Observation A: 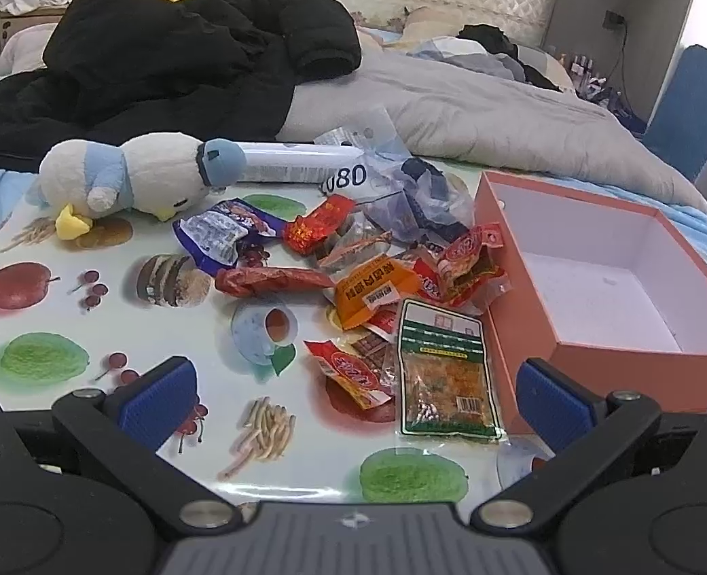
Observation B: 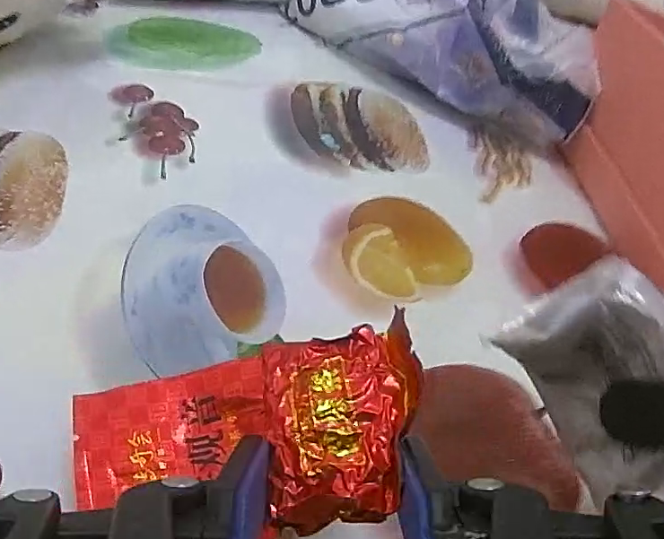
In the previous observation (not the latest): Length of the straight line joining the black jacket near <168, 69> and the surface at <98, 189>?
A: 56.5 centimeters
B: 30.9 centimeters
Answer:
B
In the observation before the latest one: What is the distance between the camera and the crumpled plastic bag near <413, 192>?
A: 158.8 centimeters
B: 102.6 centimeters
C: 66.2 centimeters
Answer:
C
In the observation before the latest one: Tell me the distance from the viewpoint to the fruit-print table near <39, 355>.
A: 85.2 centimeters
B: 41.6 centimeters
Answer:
B
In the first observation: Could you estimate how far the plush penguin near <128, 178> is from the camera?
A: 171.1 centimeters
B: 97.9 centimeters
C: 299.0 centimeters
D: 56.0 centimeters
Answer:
D
